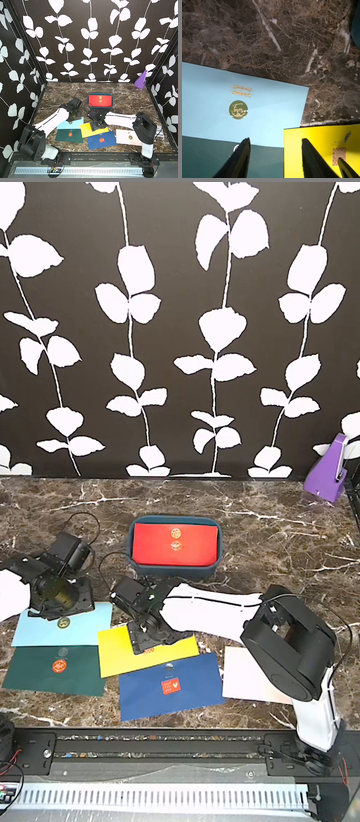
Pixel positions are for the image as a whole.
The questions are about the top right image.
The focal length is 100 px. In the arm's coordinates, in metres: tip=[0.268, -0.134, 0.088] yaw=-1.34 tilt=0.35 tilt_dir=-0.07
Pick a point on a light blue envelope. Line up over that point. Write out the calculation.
Light blue envelope: pixel (203, 100)
Spot straight below the gripper: (268, 111)
Offset right in the picture ≈ -0.105 m
Offset up in the picture ≈ 0.021 m
Picture right, in the arm's axes = (cos(yaw), sin(yaw)) = (cos(-1.34), sin(-1.34)) = (0.229, -0.973)
Picture up, in the arm's axes = (-sin(yaw), cos(yaw)) = (0.973, 0.229)
Move = offset right × picture right + offset up × picture up = -0.105 × (0.229, -0.973) + 0.021 × (0.973, 0.229) = (-0.004, 0.107) m
Goal = tip + move = (0.268, -0.134) + (-0.004, 0.107) = (0.264, -0.027) m
Distance to move = √((-0.004)² + 0.107²) = 0.107 m
Lined up before moving (within 0.02 m)? 0.107 ≥ 0.02, so no
